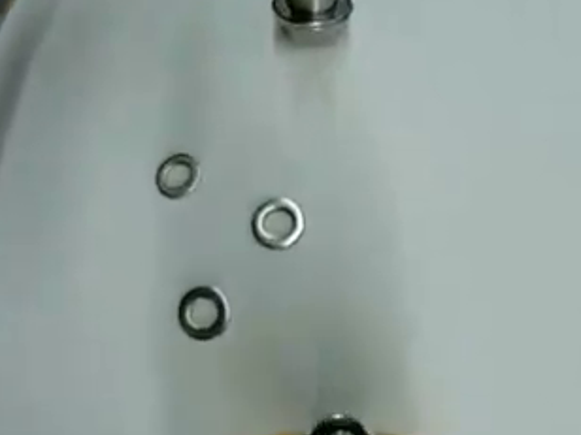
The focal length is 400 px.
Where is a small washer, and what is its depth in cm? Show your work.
Location: (282, 206)
Edge pixels: (251, 224), (304, 224)
Apparent size = 304 - 251 = 53 px
Real size ≈ 1.9 cm
Depth = focal length * real size / apparent size = 400 * 1.9 / 53 = 14.3 cm
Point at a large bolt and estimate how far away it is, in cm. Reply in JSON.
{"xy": [312, 4], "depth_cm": 14.7}
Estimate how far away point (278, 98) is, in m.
0.159
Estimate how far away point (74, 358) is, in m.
0.133
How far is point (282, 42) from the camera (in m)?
0.168
